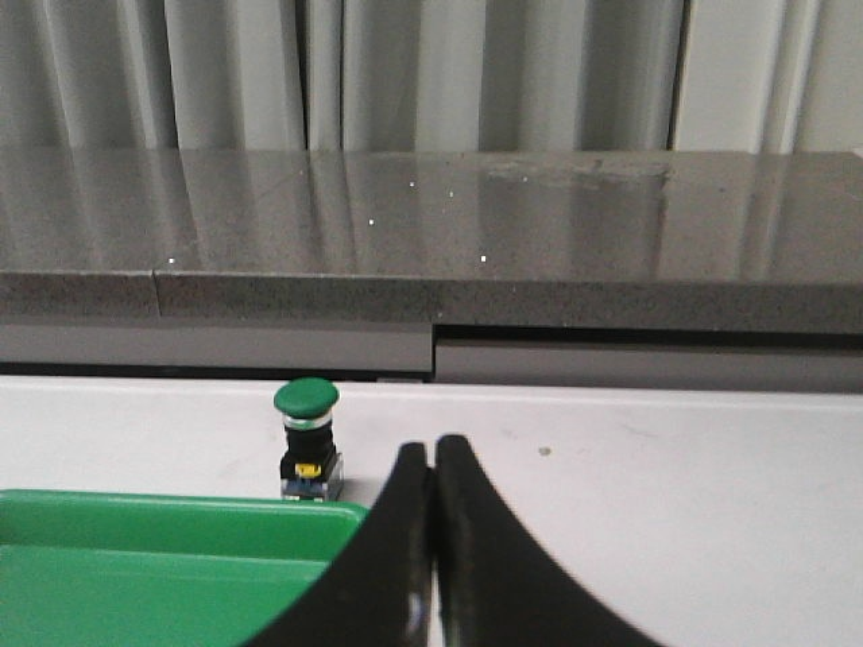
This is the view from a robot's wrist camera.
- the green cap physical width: 0.04 metres
